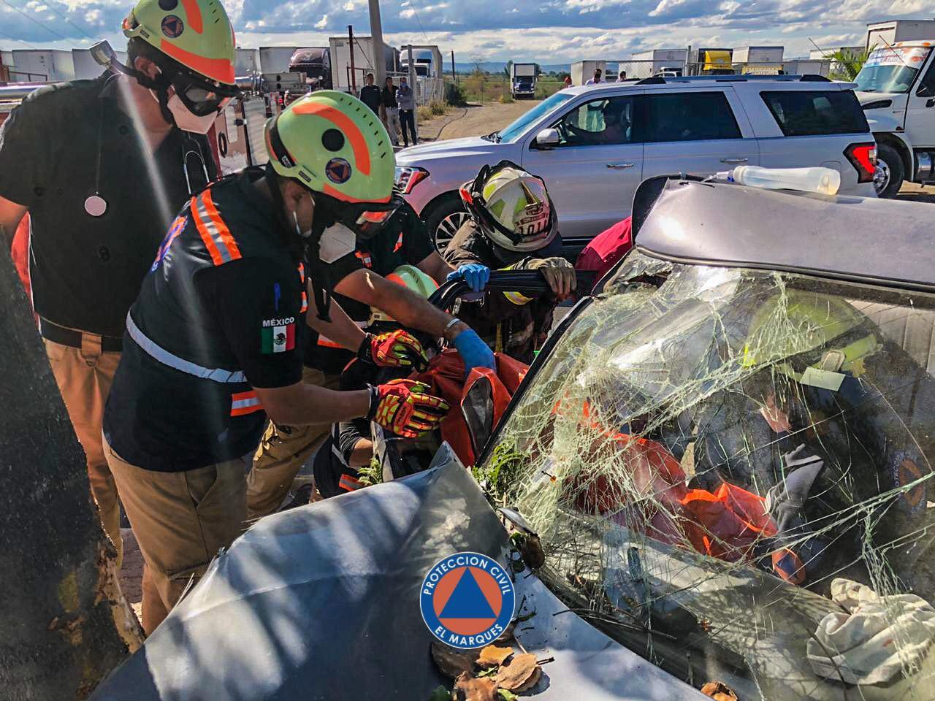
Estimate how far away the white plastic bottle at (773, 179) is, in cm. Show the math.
Opposite edges: (710, 176), (839, 189)
Physical size ≈ 34.0 cm
Apparent size = sqrt((839 - 710)^2 + (189 - 176)^2) = 130 px
Focal length ≈ 720 px
Depth = focal length * physical size / apparent size = 720 * 34.0 / 130 = 188.3 cm
